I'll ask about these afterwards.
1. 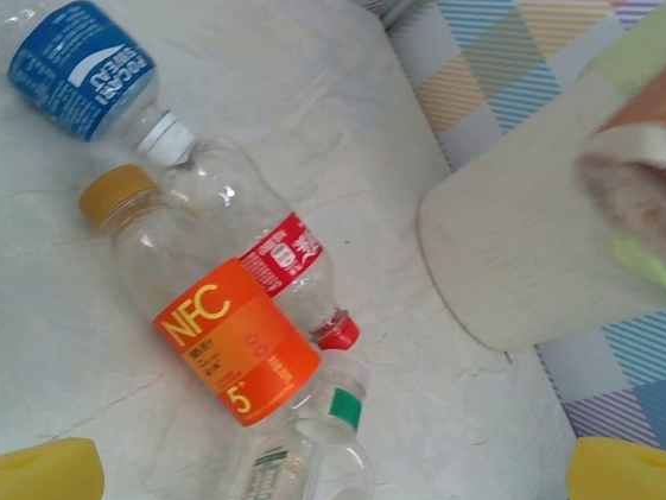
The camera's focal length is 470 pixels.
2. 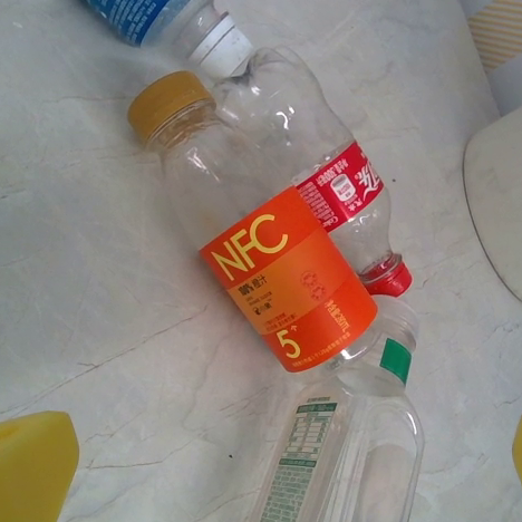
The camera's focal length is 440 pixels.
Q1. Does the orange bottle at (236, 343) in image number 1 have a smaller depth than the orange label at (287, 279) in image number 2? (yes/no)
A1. no

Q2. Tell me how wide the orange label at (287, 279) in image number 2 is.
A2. approximately 7.2 cm

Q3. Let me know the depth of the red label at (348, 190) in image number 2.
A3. approximately 23.1 cm

